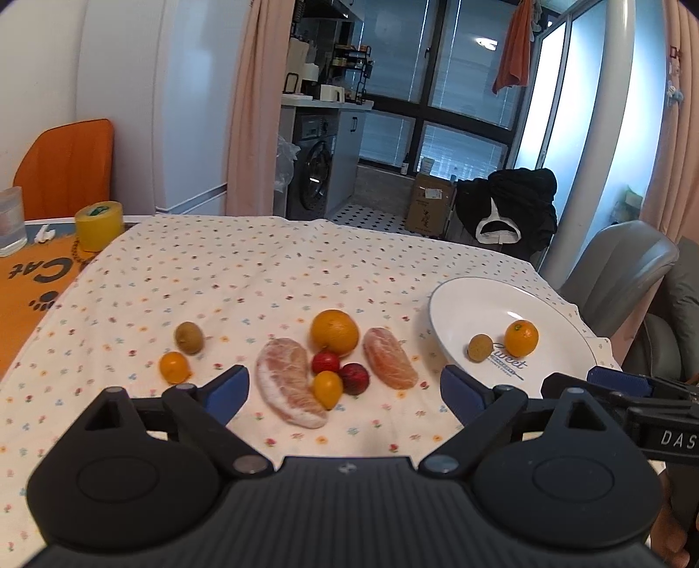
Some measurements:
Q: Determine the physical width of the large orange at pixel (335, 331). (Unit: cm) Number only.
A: 4
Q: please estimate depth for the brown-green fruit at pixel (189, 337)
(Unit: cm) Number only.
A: 25
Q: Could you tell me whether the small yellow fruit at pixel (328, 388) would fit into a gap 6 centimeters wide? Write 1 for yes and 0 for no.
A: 1
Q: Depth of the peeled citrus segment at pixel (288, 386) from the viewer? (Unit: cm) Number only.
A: 23
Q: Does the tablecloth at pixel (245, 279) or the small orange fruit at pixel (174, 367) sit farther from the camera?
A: tablecloth
